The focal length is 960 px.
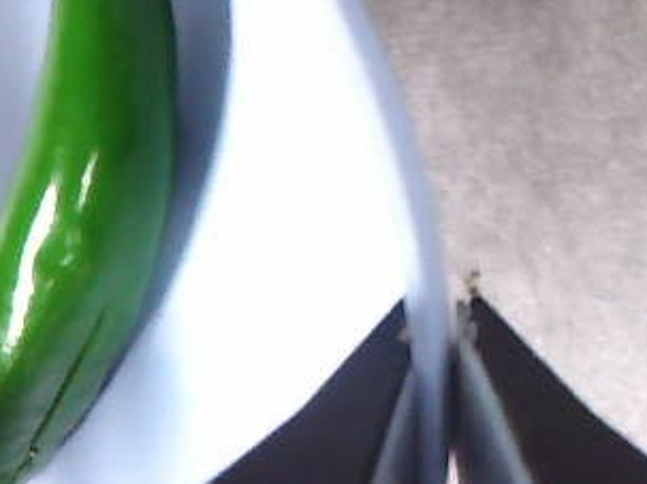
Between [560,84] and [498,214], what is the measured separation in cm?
3.7

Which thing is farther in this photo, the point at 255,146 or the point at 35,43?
the point at 35,43

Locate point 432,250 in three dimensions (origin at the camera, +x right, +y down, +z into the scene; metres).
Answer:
(0.013, 0.001, 0.112)

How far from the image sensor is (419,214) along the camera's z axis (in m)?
0.110

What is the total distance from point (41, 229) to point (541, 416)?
0.100 meters

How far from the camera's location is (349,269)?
146 mm

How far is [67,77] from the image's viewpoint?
0.518 feet

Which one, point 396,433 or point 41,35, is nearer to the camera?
point 396,433

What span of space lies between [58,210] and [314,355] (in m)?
0.048

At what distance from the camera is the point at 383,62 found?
109 mm

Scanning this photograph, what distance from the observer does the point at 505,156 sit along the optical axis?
23.2 cm

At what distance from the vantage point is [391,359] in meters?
0.110

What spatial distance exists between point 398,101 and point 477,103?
12.9 centimetres

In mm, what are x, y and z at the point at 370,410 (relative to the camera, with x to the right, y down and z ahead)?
(5, 17, 99)

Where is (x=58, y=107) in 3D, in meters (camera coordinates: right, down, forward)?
(-0.042, -0.022, 0.160)

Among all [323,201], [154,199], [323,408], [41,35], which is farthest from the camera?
[41,35]

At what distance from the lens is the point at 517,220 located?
0.234 m

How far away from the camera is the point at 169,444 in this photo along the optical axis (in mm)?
188

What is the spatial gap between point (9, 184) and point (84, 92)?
57 millimetres

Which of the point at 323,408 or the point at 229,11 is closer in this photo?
the point at 323,408

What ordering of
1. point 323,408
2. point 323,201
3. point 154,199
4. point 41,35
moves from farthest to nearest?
point 41,35
point 154,199
point 323,201
point 323,408

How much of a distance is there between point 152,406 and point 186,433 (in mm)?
10

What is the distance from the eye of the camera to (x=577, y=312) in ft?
0.749
